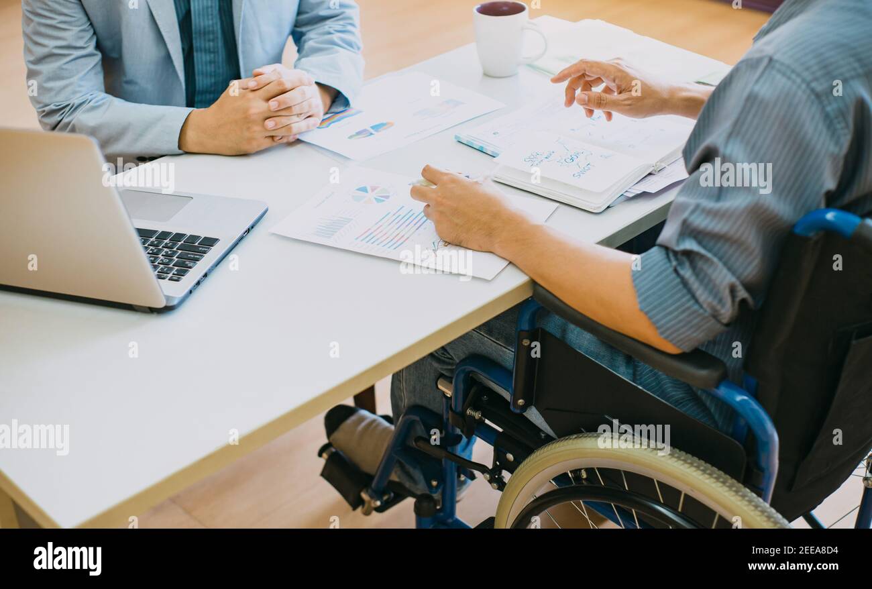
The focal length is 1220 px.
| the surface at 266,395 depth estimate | 1.3 m |
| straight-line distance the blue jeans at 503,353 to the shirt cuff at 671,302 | 0.3 m |
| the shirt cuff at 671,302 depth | 1.4 m |
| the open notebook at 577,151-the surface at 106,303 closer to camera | the surface at 106,303 |
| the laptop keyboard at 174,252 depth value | 1.5 m |
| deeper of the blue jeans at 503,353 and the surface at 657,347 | the blue jeans at 503,353 |
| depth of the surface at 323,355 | 1.4 m |
